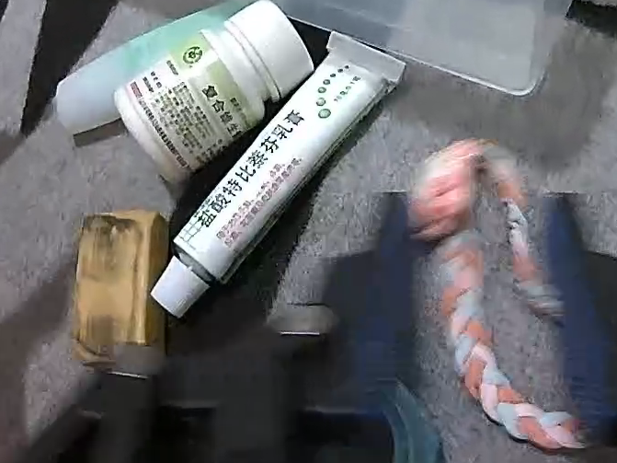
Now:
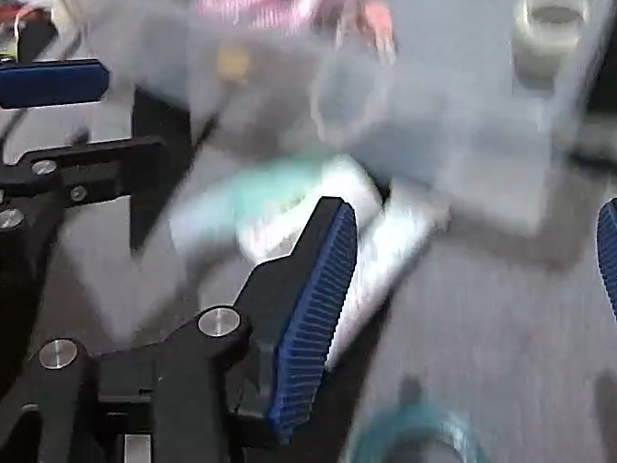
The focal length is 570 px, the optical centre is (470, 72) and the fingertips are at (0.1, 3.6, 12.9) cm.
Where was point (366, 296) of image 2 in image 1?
[281, 177]
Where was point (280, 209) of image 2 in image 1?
[178, 63]
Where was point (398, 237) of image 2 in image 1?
[332, 104]
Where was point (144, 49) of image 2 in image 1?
out of view
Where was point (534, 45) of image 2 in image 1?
out of view
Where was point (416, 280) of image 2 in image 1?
[354, 158]
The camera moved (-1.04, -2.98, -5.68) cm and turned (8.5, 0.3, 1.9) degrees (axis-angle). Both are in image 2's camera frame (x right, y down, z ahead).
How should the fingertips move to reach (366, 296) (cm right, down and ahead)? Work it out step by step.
In image 1: (281, 177)
Lens distortion: significant, but it mostly cancels in the depth
Corrected for the turn = (281, 177) rotated by (-8.5, -0.3, -1.9) degrees = (275, 274)
Parallax in x = 275 - 366 = -91 px
Pixels from centre = 275 - 470 = -195 px
Depth = (focal length × move right - pixels from centre × move ahead) / parallax = (570 × (-1.04) - (-195) × (-5.68)) / (-91) = (-592.8 - 1107.6) / (-91) = -1700.4 / (-91) = 18.7 cm
Right of the camera ≈ -3.7 cm
Down from the camera ≈ 7.9 cm
From the fingertips = (right, down, depth) - fingertips = (-3.7, 7.9, 18.7) - (0.1, 3.6, 12.9) = (-3.8, 4.3, 5.8) cm
Between the fingers? no
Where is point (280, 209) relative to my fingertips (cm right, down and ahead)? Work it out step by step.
In image 1: (178, 63)
Lens distortion: too large to triangulate
Depth ≈ 18.5 cm
Right of the camera ≈ -6.5 cm
Down from the camera ≈ 4.7 cm
From the fingertips = (right, down, depth) - fingertips = (-6.5, 4.7, 18.5) - (0.1, 3.6, 12.9) = (-6.6, 1.1, 5.6) cm
Between the fingers? no
